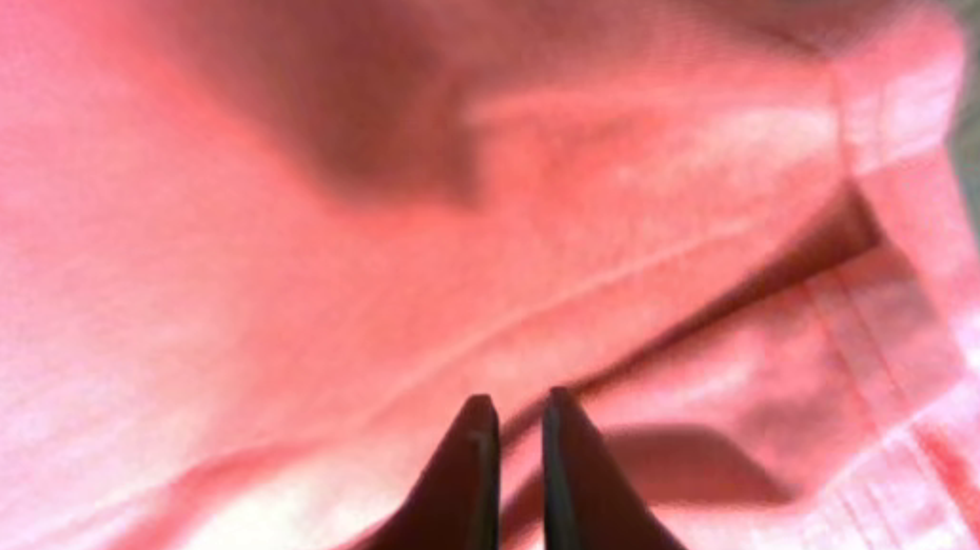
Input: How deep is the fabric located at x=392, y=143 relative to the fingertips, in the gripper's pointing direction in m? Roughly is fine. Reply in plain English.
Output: About 0.04m.
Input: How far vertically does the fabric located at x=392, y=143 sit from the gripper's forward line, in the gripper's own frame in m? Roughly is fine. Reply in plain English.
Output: Looks like 0.03m up.
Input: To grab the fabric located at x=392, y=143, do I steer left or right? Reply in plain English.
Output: Should be left.
